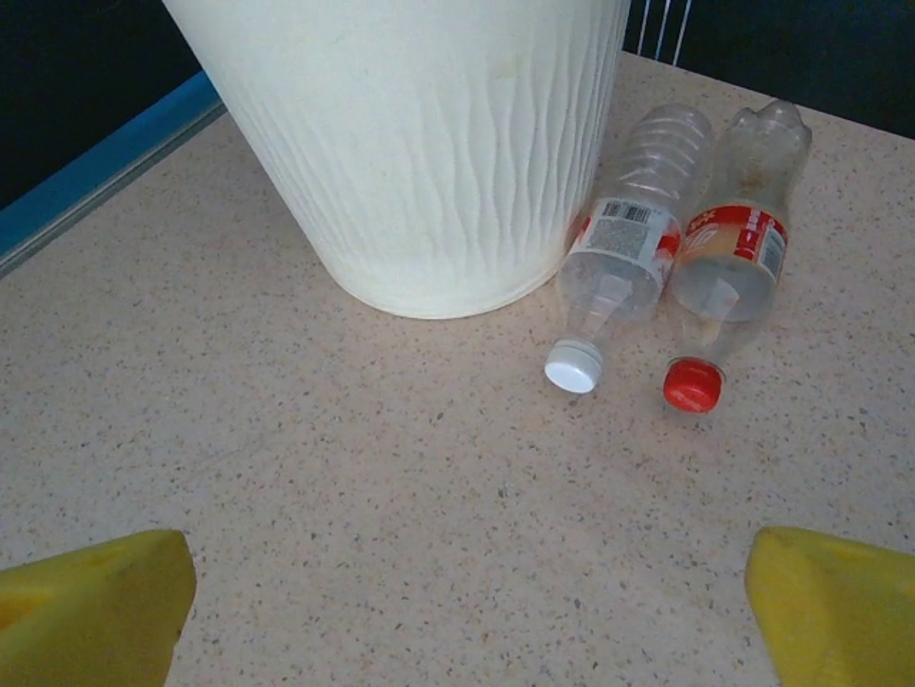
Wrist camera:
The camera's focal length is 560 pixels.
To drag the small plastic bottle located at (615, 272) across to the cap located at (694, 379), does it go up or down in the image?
down
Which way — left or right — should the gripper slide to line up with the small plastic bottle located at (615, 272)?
right
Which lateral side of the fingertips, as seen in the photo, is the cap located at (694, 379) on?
right
